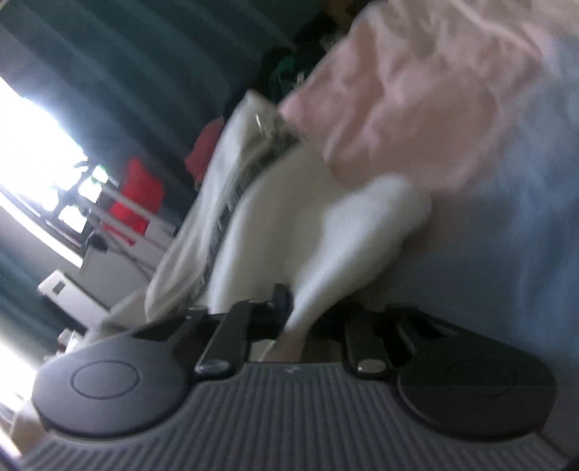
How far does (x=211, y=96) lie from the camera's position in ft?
3.85

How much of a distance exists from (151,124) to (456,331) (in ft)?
4.54

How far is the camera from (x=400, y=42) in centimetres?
22.9

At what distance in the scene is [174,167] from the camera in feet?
3.99

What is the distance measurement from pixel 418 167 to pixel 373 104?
10.2 centimetres

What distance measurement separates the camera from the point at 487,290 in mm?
86

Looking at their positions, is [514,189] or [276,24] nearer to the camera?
[514,189]

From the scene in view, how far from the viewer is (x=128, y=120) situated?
1.05 meters

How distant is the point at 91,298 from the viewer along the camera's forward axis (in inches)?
34.34

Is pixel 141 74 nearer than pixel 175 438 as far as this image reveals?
No

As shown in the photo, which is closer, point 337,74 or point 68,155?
point 337,74

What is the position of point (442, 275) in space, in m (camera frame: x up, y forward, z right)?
(-0.022, 0.105, 0.066)

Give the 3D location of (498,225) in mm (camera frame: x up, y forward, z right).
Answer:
(0, 95, 91)

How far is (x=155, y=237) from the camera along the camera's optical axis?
0.90m

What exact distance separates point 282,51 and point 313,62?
24.6cm

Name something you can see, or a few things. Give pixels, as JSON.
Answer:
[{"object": "window", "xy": [36, 145]}]

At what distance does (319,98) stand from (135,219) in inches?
35.87

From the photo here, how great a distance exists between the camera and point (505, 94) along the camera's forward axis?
0.12 metres
